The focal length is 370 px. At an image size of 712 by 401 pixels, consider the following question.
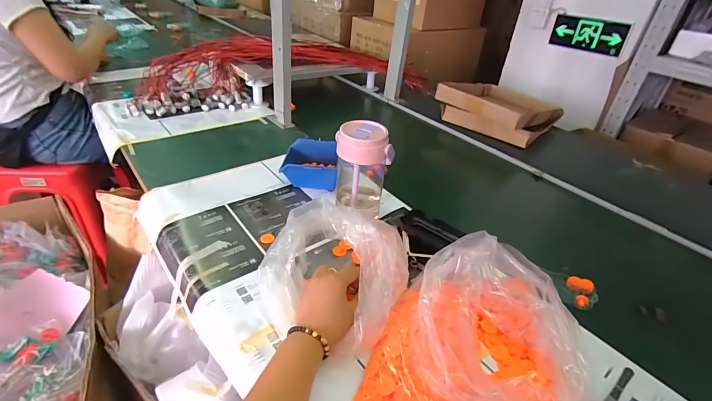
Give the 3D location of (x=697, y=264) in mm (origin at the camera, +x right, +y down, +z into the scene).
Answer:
(719, 136, 782)

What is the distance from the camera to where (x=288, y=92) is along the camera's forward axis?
95.4 centimetres

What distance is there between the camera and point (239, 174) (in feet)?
2.53

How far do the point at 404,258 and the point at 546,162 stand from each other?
77.1cm

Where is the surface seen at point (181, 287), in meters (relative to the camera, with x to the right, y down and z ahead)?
(-0.266, 0.132, 0.565)

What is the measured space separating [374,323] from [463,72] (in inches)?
78.90

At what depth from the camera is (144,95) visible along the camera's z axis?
3.311 ft

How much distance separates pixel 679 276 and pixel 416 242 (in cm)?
69.5

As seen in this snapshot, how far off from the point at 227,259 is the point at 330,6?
6.420 ft

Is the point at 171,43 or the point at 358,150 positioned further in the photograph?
the point at 171,43

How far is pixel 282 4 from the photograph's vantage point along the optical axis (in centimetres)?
83.8

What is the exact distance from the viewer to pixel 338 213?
1.916 feet

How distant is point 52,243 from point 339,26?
5.933 feet

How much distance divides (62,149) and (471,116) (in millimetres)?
1250

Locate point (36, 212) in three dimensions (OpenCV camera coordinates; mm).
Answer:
(-803, 31, 933)

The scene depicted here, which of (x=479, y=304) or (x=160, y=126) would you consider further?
(x=160, y=126)

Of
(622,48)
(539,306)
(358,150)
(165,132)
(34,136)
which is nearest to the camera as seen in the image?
(539,306)

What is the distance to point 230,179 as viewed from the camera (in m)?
0.75

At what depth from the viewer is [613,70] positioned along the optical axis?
1.72 metres

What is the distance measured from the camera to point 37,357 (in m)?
0.63

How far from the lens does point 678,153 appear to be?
164.9cm

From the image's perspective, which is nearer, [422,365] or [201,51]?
[422,365]

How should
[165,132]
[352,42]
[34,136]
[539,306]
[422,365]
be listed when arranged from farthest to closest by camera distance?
[352,42] → [34,136] → [165,132] → [539,306] → [422,365]
